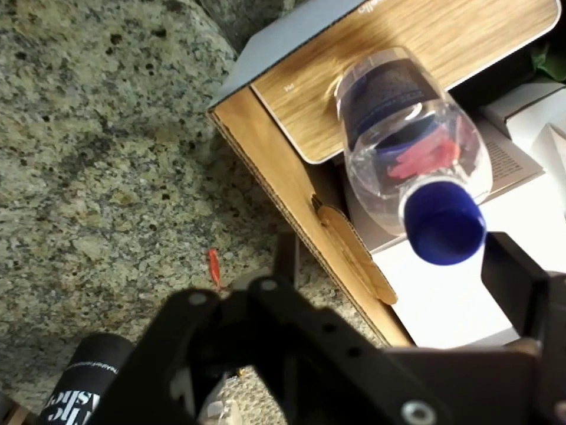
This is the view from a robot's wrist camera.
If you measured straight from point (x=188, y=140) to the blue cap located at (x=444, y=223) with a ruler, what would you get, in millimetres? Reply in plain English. Measured point to point, point (x=188, y=140) and the blue cap located at (x=444, y=223) are 284mm apart.
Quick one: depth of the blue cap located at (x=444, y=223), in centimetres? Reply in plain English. The distance from the camera to the blue cap located at (x=444, y=223) is 15.5cm.
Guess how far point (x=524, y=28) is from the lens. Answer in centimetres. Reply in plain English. In this image, the depth of point (x=524, y=28) is roughly 28.5cm.
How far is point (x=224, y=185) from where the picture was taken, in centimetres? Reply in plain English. From the lens, point (x=224, y=185) is about 41.3cm away.
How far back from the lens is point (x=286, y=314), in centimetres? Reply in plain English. Measured from the camera, point (x=286, y=314) is 10.4cm away.
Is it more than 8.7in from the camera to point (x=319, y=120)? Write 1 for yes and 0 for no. 1
